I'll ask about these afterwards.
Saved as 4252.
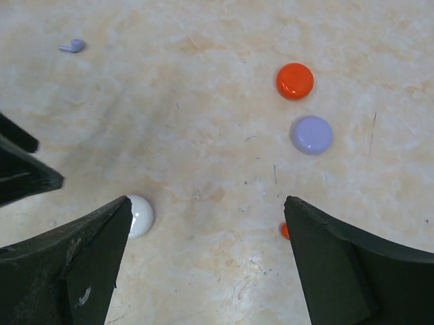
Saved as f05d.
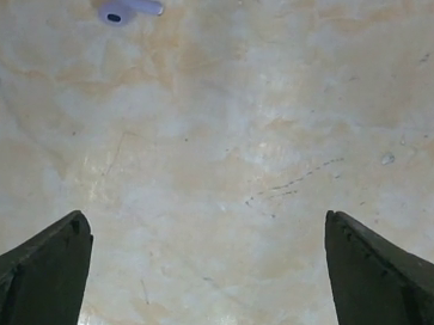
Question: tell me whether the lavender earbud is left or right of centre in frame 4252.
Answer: left

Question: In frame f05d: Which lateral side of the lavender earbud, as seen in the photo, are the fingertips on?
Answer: right

